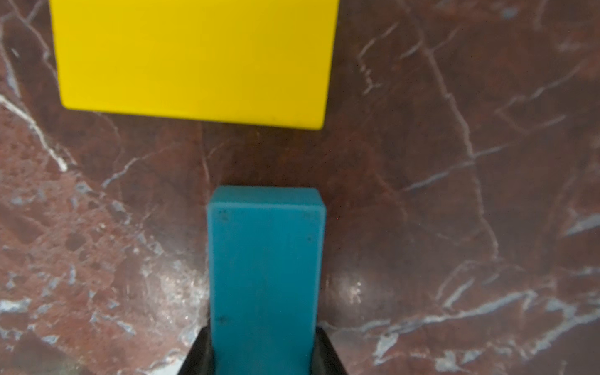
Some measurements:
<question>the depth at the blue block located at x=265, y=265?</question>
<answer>Looks like 7.2 cm.</answer>
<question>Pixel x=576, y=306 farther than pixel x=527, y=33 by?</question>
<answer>Close to 2.7 cm.</answer>
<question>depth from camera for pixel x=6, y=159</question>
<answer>I'd estimate 7.2 cm.</answer>
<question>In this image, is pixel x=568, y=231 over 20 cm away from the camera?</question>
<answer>No</answer>
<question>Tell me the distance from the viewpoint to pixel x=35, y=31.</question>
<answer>It's about 6.4 cm away.</answer>
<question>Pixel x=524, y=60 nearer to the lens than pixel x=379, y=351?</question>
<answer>Yes</answer>
